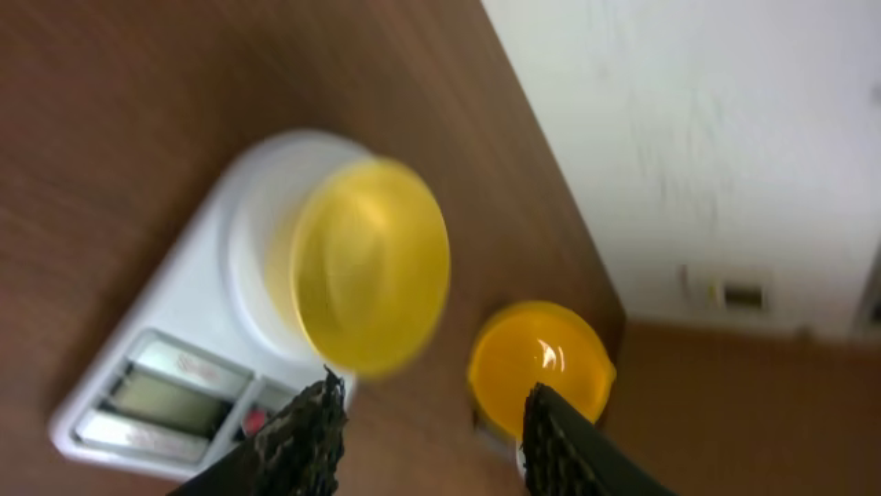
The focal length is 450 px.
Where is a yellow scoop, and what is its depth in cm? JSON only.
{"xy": [368, 283], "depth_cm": 30.4}
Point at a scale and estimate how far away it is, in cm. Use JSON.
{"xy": [207, 360], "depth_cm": 23.9}
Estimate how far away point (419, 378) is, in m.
0.419
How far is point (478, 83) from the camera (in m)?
0.479
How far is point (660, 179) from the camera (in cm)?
60.4
